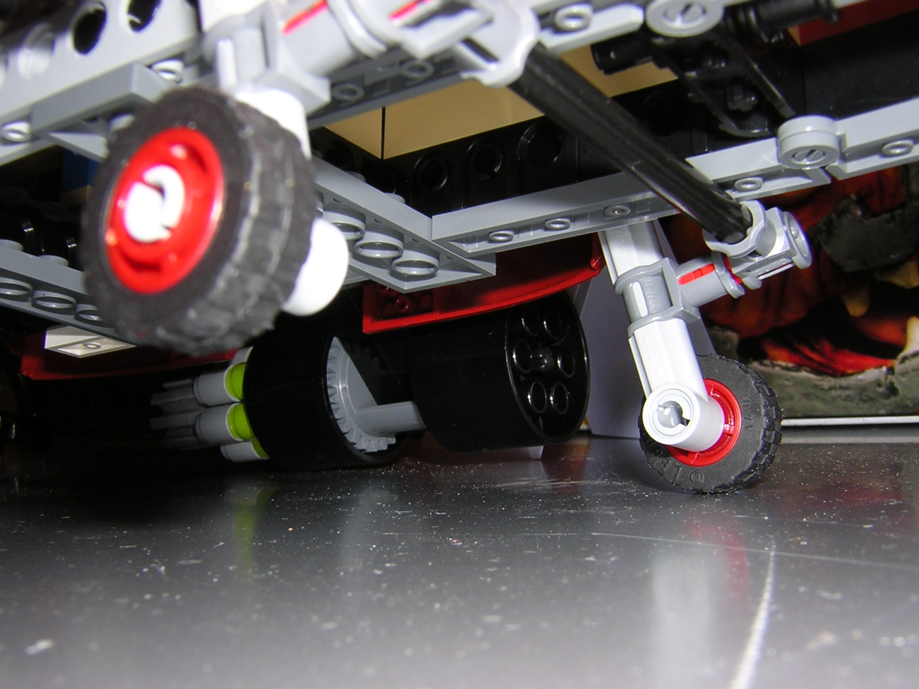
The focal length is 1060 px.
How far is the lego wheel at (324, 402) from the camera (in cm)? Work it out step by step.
Edge pixels: (280, 322), (378, 465)
Physical span ≈ 3.5 cm
Apparent span = √((378 - 280)² + (465 - 322)²) = 173 px
Depth = focal length × physical span / apparent span = 1060 × 3.5 / 173 = 21.4 cm
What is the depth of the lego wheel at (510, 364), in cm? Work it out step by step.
Edge pixels: (413, 399), (587, 354)
Physical span ≈ 3.3 cm
Apparent span = √((587 - 413)² + (399 - 354)²) = 180 px
Depth = focal length × physical span / apparent span = 1060 × 3.3 / 180 = 19.4 cm
